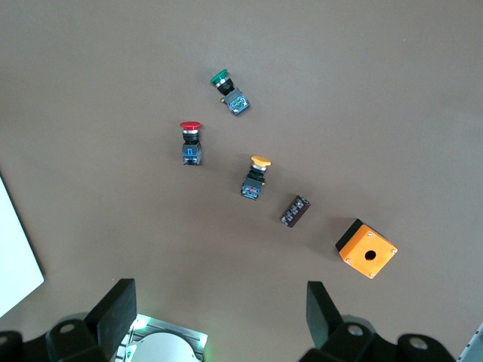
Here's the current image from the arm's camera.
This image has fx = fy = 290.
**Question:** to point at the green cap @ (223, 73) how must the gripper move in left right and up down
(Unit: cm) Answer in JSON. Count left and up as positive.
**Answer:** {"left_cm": 2.0, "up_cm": 21.0}

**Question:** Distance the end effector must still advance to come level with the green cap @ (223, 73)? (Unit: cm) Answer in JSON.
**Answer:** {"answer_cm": 37.8}

